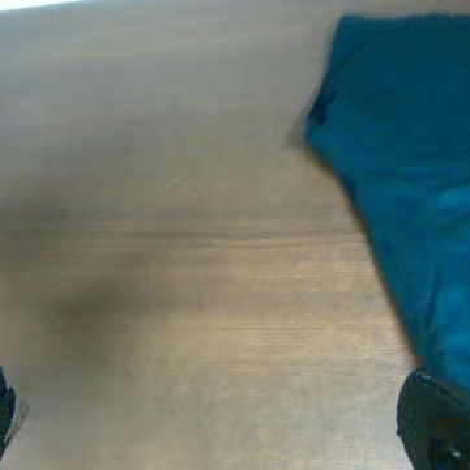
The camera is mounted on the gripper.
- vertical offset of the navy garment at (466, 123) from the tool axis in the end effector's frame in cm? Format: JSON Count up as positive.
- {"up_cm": 0.2}
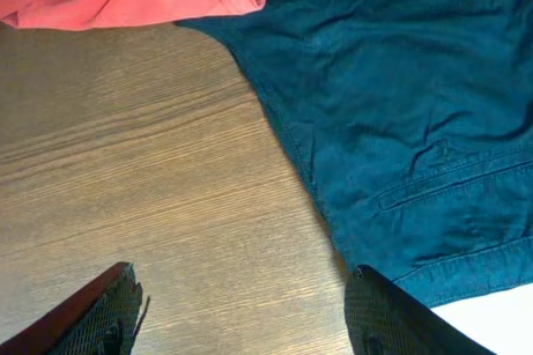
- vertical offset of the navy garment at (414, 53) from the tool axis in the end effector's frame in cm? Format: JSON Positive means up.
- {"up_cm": 1.1}
